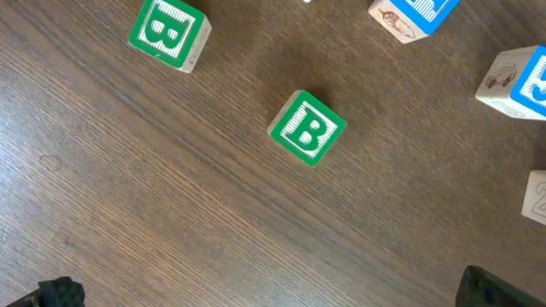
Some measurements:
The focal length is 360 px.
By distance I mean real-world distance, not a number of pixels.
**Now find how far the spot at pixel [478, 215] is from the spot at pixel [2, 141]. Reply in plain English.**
Going straight from the spot at pixel [2, 141] to the spot at pixel [478, 215] covers 30.3 cm.

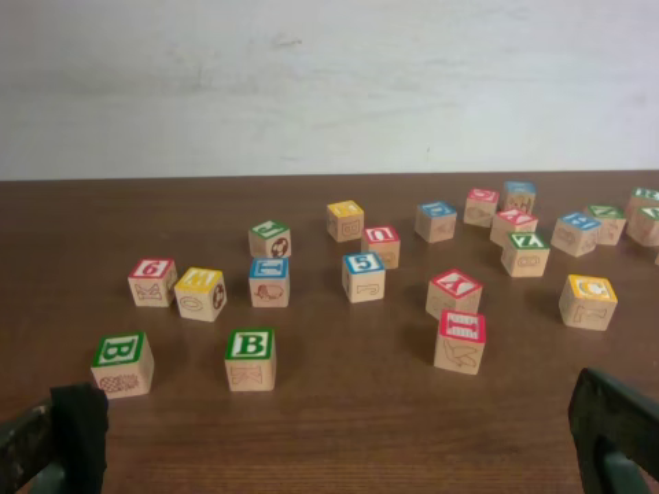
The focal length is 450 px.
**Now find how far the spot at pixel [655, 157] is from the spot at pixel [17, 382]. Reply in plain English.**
Going straight from the spot at pixel [17, 382] to the spot at pixel [655, 157] covers 77.1 cm.

